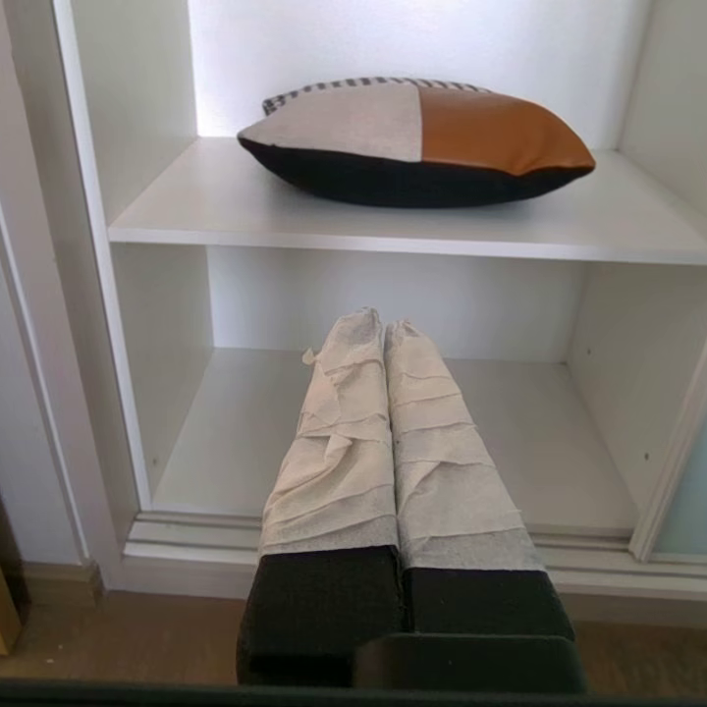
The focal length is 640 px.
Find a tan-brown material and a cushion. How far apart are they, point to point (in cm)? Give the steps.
Tan-brown material: pixel (491, 131), depth ≈ 71.5 cm
Cushion: pixel (377, 140), depth ≈ 69.7 cm
Gap across the image ≈ 13.0 cm
Depth gap = 71.5 − 69.7 = 1.8 cm
Distance = √(gap across the image² + depth gap²) = √(13.0² + 1.8²) = 13.1 cm
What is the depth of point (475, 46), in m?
0.974
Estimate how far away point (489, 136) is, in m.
0.711
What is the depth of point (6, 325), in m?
0.637
